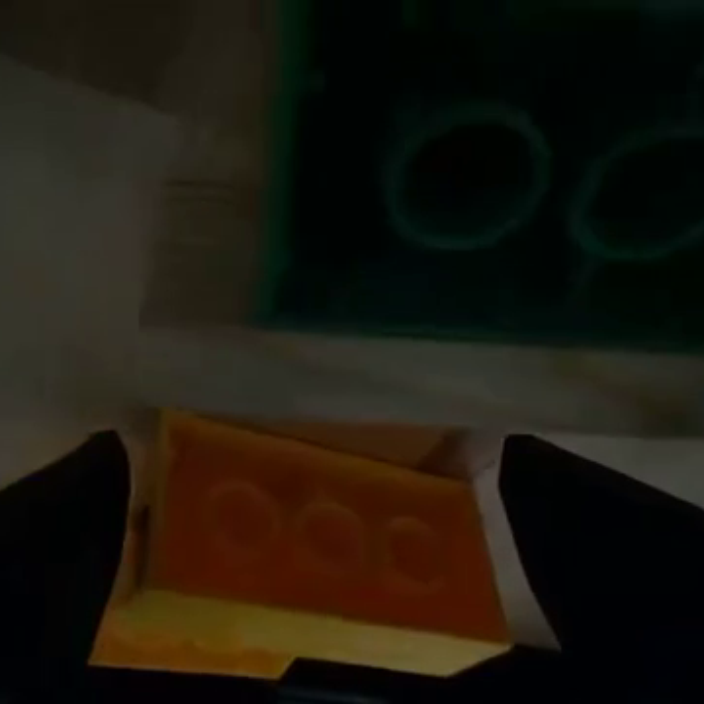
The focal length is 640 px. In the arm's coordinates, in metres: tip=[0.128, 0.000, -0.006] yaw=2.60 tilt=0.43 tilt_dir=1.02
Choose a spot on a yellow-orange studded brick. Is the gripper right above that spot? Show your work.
Yellow-orange studded brick: at (311, 558)
Where the gripper would land: (326, 468)
Offset right in the picture ≈ -0.003 m
Offset up in the picture ≈ -0.001 m
Picture right, in the arm's axes = (cos(yaw), sin(yaw)) = (cos(2.60), sin(2.60)) = (-0.857, 0.516)
Picture up, in the arm's axes = (-sin(yaw), cos(yaw)) = (-0.516, -0.857)
Move = offset right · picture right + offset up · picture up = -0.003 · (-0.857, 0.516) + (-0.001) · (-0.516, -0.857) = (0.003, -0.001) m
New position = tip + move = (0.128, 0.000) + (0.003, -0.001) = (0.131, -0.001) m
Distance to move = √(0.003² + (-0.001)²) = 0.003 m
Lined up (within 0.02 m)? 0.003 < 0.02, so yes
